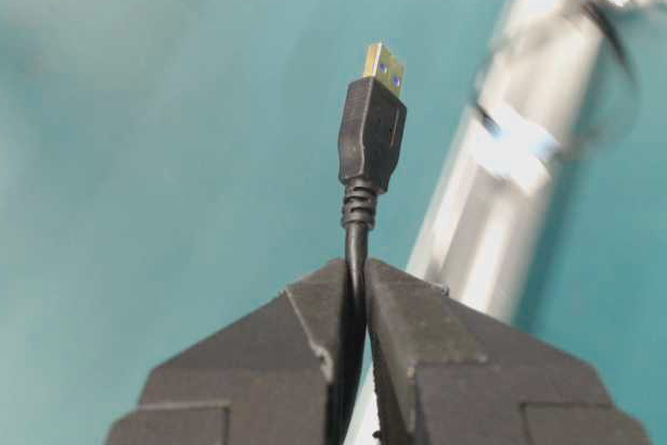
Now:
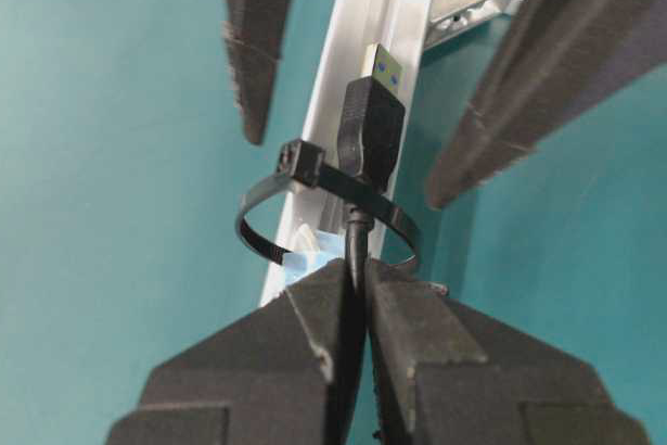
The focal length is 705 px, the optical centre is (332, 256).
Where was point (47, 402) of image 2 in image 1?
[269, 225]
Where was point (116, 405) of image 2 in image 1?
[323, 237]
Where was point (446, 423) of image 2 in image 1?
on the gripper
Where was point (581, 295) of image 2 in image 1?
out of view
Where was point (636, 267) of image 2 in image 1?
out of view
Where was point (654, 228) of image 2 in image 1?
out of view
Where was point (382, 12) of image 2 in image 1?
out of view
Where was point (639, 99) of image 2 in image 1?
out of view
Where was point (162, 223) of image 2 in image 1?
hidden
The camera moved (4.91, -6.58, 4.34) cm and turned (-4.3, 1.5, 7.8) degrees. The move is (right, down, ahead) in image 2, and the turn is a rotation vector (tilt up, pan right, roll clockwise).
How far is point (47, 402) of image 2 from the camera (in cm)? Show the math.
Match in image 1: (269, 225)
Lens distortion: small
Corrected for the turn = (269, 225) rotated by (4.3, -1.5, -7.8) degrees = (243, 182)
Disparity in y = 182 - 402 = -220 px
Pixels from centre = 182 - 256 = -74 px
Depth = (focal length · move down - pixels from centre · move ahead) / disparity = (705 · (-6.58) - (-74) · 4.34) / (-220) = (-4638.9 - (-321.16)) / (-220) = -4317.74 / (-220) = 19.6 cm
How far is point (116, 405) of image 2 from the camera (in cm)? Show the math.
Match in image 1: (323, 237)
Lens distortion: small
Corrected for the turn = (323, 237) rotated by (4.3, -1.5, -7.8) degrees = (298, 187)
Disparity in y = 187 - 405 = -218 px
Pixels from centre = 187 - 256 = -69 px
Depth = (focal length · move down - pixels from centre · move ahead) / disparity = (705 · (-6.58) - (-69) · 4.34) / (-218) = (-4638.9 - (-299.46)) / (-218) = -4339.44 / (-218) = 19.9 cm
